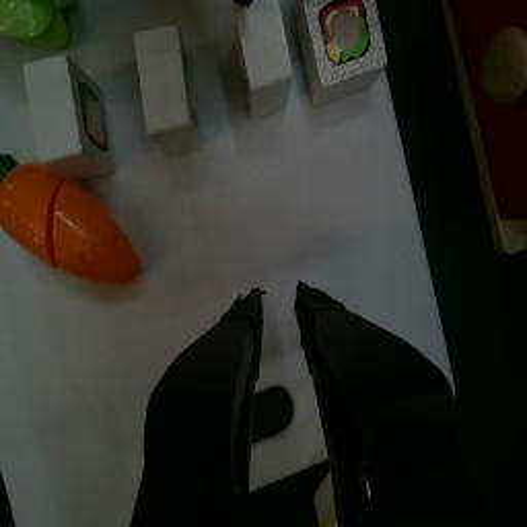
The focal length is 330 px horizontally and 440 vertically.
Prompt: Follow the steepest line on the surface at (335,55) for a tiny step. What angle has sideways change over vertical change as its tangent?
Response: 88 degrees

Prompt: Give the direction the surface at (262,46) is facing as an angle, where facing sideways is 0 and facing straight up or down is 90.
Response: 88 degrees

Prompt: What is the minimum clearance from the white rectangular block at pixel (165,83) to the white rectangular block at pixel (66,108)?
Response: 0.032 meters

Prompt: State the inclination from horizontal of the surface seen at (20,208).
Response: 6 degrees

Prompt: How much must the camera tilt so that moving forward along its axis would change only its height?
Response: 2 degrees

